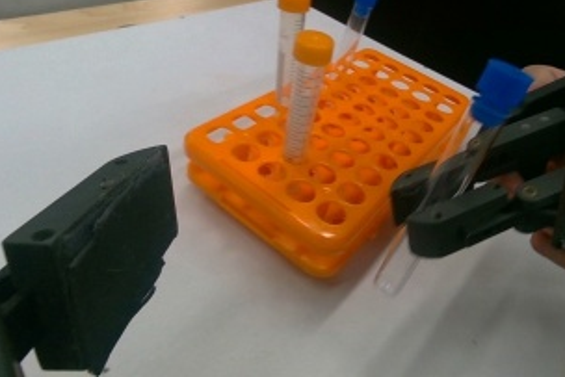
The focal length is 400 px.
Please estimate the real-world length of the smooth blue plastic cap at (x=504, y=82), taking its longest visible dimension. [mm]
21 millimetres.

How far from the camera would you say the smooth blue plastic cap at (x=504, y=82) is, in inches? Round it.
5 inches.

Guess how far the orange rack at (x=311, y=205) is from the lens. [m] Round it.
0.23 metres.

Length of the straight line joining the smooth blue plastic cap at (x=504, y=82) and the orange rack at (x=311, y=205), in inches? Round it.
5 inches.

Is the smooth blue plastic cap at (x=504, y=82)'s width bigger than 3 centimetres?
No.

